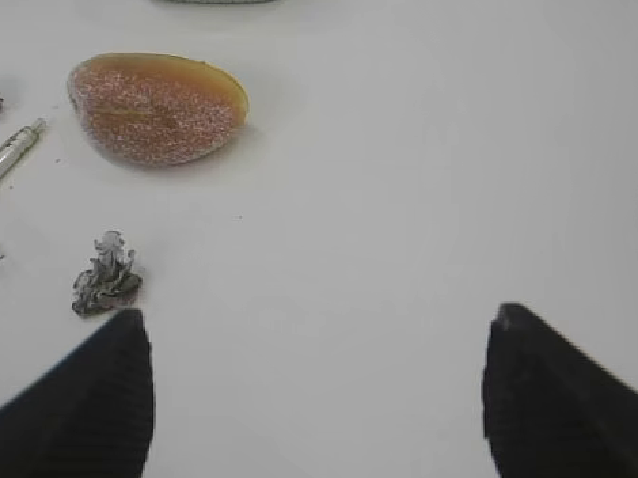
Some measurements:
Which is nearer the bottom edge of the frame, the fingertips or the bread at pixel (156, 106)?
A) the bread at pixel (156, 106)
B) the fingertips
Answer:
B
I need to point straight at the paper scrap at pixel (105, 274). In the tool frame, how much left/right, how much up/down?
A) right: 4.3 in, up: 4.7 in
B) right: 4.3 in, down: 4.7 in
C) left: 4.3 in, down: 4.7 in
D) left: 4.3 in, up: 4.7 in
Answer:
C
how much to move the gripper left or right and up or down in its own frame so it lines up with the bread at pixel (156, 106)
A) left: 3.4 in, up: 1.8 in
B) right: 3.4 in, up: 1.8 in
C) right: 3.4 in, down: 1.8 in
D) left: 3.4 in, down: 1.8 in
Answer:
D
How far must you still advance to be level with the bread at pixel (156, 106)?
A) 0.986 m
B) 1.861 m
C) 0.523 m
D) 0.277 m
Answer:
D
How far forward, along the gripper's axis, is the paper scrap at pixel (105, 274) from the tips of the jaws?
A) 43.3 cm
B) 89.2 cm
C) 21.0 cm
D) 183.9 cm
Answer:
C
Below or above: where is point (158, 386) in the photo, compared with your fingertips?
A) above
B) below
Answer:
B
